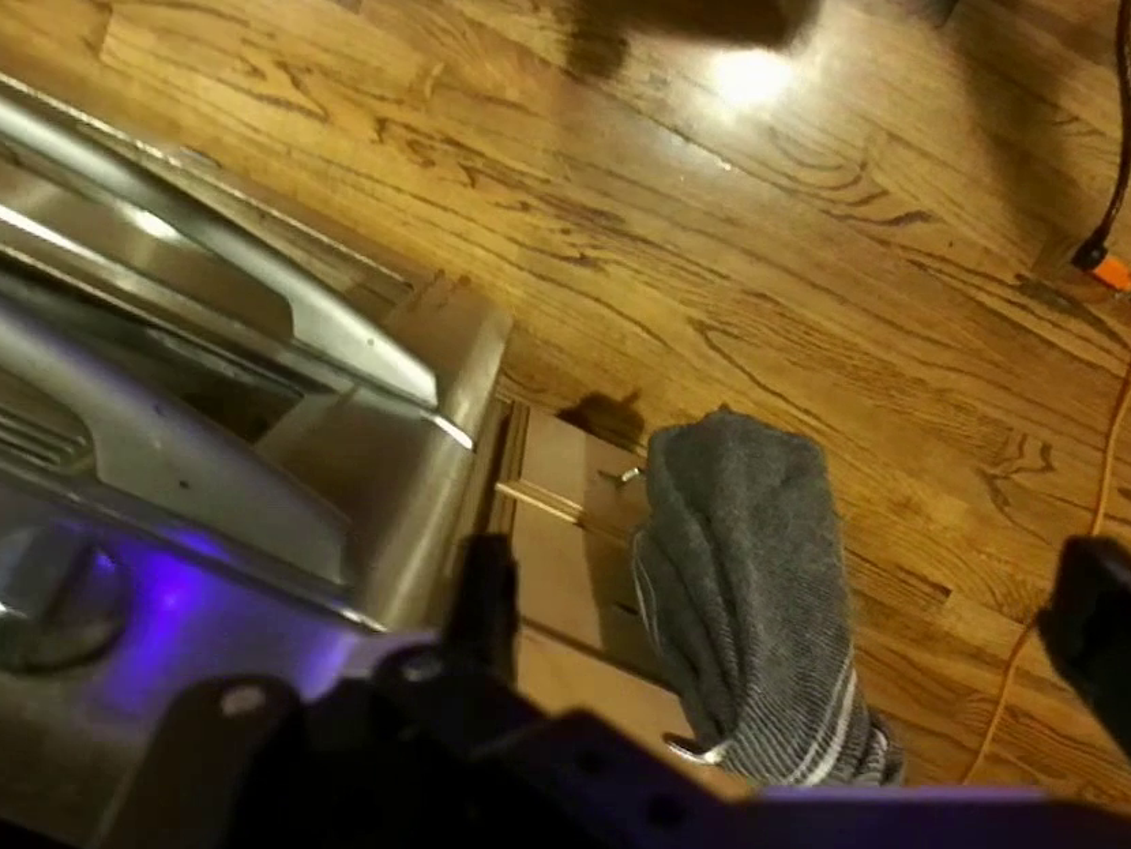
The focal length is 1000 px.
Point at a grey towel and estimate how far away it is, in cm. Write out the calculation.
Location: (736, 547)
Endpoints: (652, 638), (845, 586)
Apparent size = √((845 - 652)² + (638 - 586)²) = 200 px
Actual size ≈ 12.4 cm
Depth = focal length × actual size / apparent size = 1000 × 12.4 / 200 = 62.0 cm
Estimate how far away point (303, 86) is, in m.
1.127
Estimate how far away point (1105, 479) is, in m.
1.303
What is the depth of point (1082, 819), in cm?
9.5
